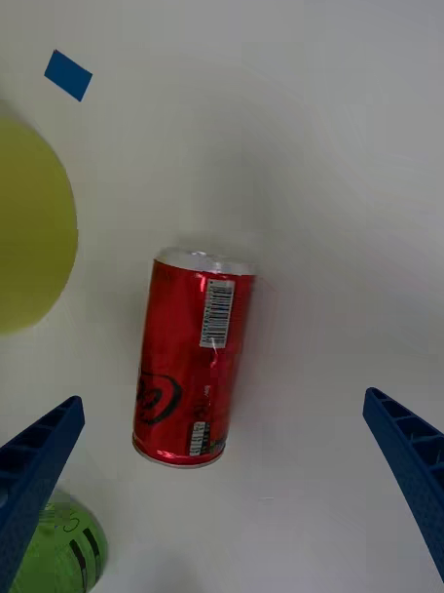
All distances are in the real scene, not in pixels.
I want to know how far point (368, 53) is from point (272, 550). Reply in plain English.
About 278 mm.
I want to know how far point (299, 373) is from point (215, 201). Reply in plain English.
About 108 mm.
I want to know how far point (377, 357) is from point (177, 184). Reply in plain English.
About 148 mm.
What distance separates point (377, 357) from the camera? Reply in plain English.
Point (377, 357) sits about 195 mm away.
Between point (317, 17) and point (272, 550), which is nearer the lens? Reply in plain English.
Point (317, 17) is nearer.
